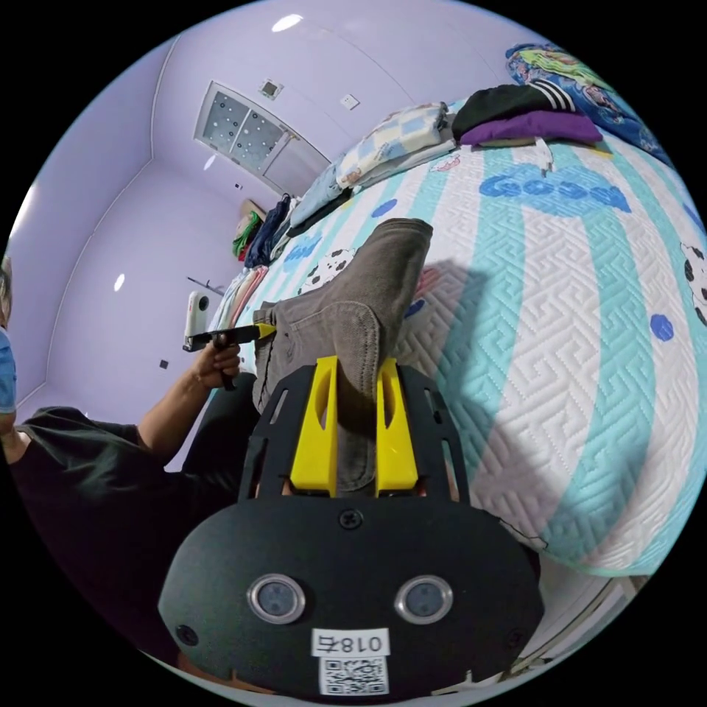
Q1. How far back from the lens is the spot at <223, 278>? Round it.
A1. 226cm

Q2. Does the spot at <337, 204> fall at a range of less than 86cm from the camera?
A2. yes

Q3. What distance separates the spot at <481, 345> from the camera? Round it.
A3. 15cm

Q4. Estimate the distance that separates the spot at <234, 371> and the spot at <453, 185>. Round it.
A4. 51cm

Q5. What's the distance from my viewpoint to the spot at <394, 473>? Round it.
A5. 6cm

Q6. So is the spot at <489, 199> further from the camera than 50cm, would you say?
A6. no

